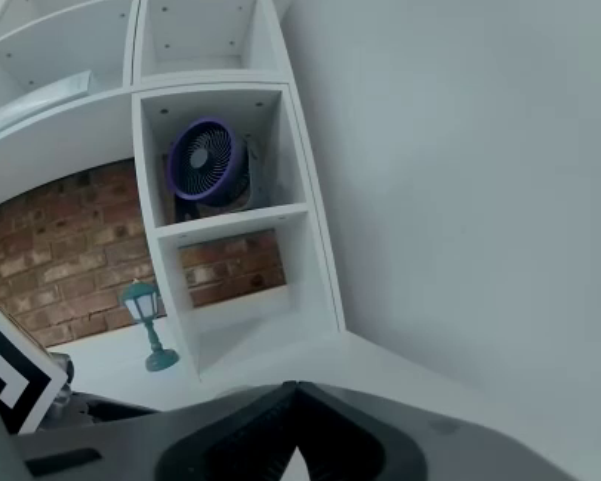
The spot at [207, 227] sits 33.4 cm from the camera.
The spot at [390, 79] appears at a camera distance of 37.3 cm.
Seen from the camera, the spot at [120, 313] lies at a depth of 50.7 cm.
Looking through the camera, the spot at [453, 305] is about 32.7 cm away.
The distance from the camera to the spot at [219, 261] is 64.0 cm.
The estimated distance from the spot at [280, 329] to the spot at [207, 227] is 27.9 cm.
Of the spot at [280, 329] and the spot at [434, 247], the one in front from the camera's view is the spot at [434, 247].
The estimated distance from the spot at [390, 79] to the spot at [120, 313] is 85.3 cm.
